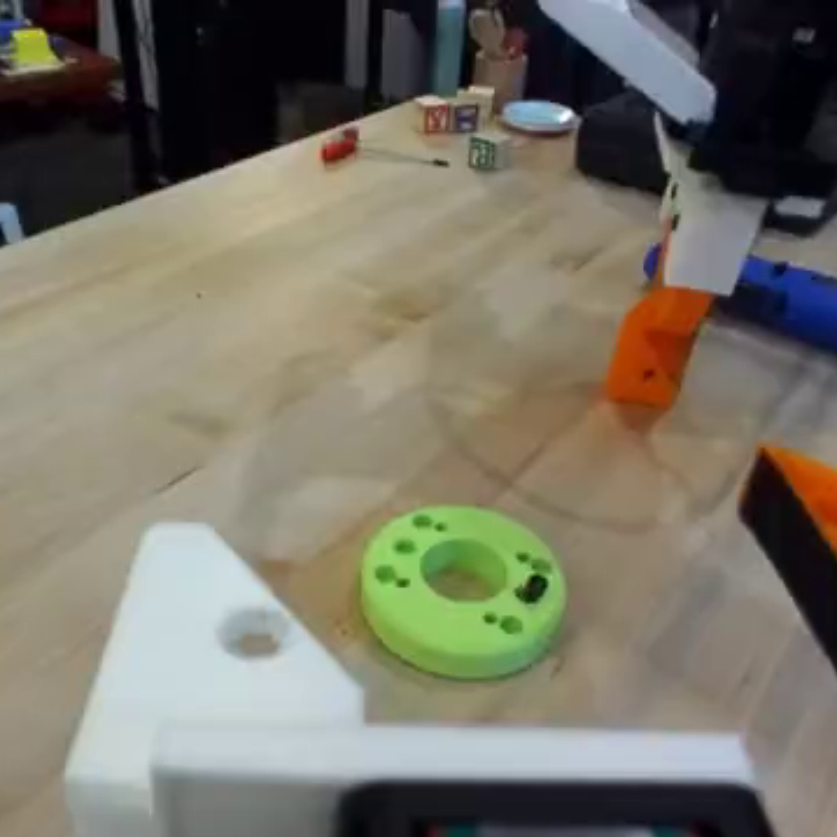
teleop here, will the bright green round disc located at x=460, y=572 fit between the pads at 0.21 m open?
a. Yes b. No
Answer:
a.
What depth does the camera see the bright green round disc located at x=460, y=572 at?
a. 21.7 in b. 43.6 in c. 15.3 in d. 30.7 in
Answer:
c.
